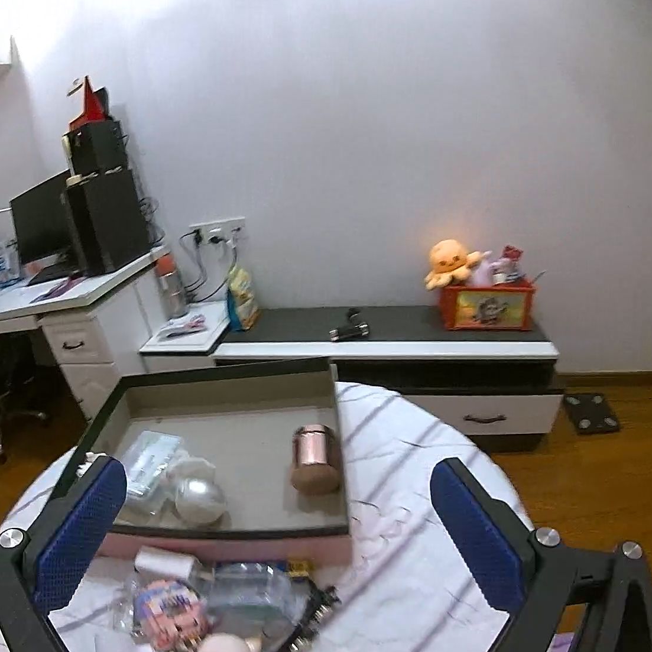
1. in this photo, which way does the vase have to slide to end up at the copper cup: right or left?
right
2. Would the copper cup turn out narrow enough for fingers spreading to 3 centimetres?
No
